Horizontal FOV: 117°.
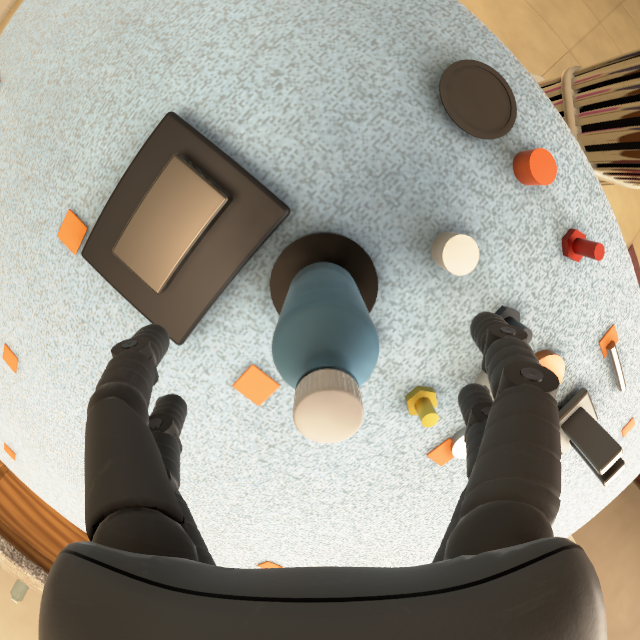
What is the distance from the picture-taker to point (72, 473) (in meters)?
0.383

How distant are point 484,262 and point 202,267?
25.1 centimetres

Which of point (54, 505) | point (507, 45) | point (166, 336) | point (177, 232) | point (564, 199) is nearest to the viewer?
point (166, 336)

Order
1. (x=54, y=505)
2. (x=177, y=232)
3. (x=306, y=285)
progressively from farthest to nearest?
(x=54, y=505)
(x=177, y=232)
(x=306, y=285)

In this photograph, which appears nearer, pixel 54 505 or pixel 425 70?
pixel 425 70

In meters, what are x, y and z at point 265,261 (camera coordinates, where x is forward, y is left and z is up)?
(0.264, 0.047, 0.050)

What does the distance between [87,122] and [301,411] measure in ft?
1.110

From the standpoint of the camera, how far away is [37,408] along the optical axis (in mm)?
333

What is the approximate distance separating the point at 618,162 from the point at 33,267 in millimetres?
832

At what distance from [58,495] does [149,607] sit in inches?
29.30

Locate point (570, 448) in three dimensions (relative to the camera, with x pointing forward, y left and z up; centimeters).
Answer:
(36.2, -40.5, -20.8)

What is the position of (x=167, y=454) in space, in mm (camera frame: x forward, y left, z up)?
(101, 57, -51)

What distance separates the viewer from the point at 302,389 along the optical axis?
0.360ft

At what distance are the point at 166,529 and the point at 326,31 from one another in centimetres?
32.2

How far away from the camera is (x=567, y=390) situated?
0.319m

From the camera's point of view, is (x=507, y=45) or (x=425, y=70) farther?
(x=507, y=45)

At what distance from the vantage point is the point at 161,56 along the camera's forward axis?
0.625ft

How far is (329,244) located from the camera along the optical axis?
243 mm

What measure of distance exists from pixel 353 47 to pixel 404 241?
18.2 cm

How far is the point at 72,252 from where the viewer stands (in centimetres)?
25.1

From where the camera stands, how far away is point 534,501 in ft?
0.119

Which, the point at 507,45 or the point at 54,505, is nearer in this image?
the point at 54,505

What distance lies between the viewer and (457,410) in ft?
1.056
